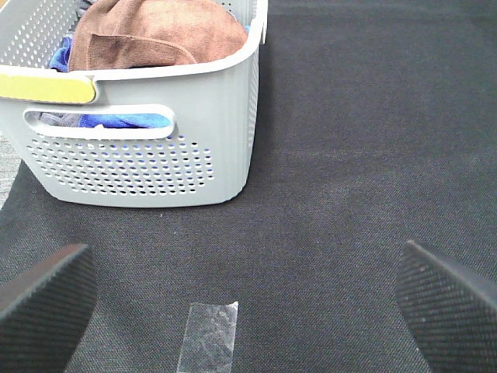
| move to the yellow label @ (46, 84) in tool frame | left by 5.3 in, up by 1.3 in and forward by 6.6 in |
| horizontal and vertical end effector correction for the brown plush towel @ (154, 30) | left by 4.1 in and up by 2.5 in |
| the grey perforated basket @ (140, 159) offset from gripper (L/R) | left by 3.6 in |
